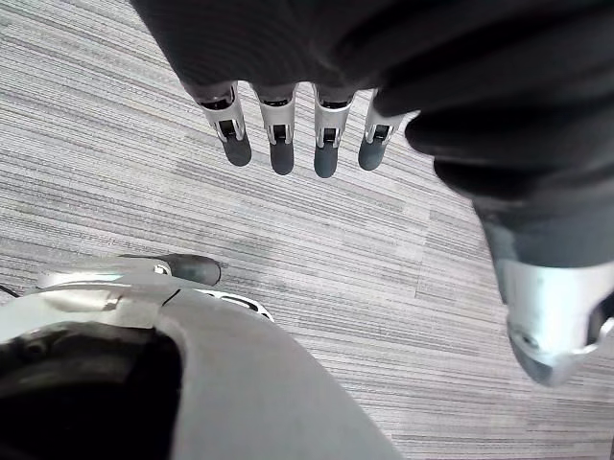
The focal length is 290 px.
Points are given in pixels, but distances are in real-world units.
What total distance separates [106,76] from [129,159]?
15.3 cm

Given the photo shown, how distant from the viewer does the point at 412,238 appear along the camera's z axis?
706 mm

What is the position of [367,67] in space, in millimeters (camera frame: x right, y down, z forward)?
(11, -37, 63)

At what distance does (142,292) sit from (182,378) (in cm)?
7.8

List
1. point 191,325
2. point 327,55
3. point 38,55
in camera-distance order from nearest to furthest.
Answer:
point 327,55 < point 191,325 < point 38,55

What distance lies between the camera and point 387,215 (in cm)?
68.5

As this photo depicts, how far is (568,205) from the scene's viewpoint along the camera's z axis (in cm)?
6.1

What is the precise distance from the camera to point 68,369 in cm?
8.5

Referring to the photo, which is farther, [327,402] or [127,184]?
[127,184]

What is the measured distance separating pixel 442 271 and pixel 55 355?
76.4 cm

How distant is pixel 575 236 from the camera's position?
0.219ft

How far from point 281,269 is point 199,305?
19.57 inches

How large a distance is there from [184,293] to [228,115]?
0.282 feet

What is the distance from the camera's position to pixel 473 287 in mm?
767

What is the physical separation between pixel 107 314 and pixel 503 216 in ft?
0.48

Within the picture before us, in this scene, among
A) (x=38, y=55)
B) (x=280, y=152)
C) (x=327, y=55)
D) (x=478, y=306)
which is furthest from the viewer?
(x=478, y=306)

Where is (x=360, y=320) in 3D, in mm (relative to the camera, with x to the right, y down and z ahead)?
(104, 188, 668)

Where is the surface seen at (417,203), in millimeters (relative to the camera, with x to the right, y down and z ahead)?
(251, -87, 710)

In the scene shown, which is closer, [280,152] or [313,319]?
[280,152]

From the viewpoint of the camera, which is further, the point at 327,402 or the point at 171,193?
the point at 171,193

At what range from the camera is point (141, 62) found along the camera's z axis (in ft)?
1.76

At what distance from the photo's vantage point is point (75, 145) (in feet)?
1.66

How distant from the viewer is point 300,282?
0.62 m
